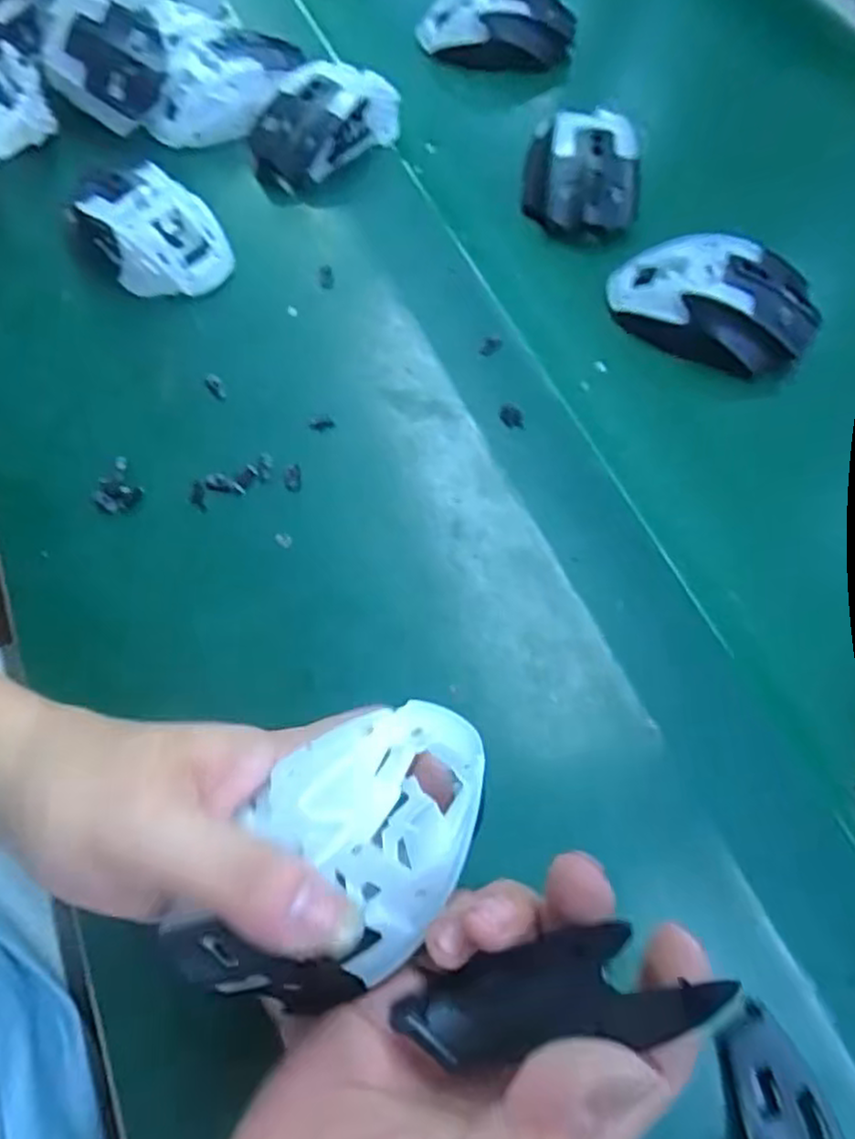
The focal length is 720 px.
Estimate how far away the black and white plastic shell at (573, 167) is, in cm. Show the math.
Opposite edges: (578, 111), (578, 243)
True span ≈ 8.5 cm
Span in pixels = 243 - 111 = 132 px
Depth = focal length × true span / span in pixels = 720 × 8.5 / 132 = 46.4 cm
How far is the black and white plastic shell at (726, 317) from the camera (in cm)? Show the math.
Opposite edges: (613, 271), (814, 340)
True span ≈ 12.3 cm
Span in pixels = √((814 - 613)² + (340 - 271)²) = 213 px
Depth = focal length × true span / span in pixels = 720 × 12.3 / 213 = 41.6 cm
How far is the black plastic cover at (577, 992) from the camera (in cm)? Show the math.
Opposite edges: (390, 1019), (739, 983)
True span ≈ 9.3 cm
Span in pixels = √((739 - 390)² + (1019 - 983)²) = 351 px
Depth = focal length × true span / span in pixels = 720 × 9.3 / 351 = 19.1 cm
